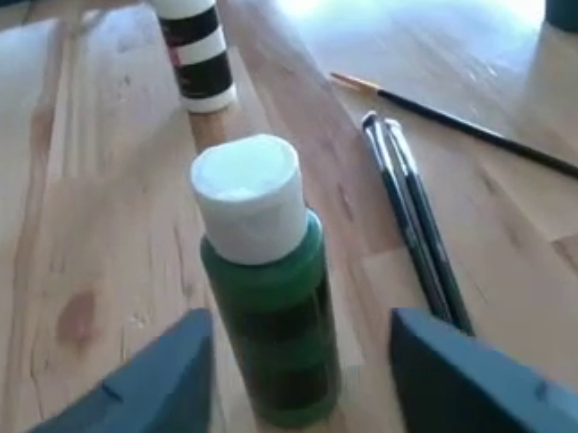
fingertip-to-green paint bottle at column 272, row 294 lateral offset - 0.6 cm left
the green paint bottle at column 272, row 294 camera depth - 14.9 cm
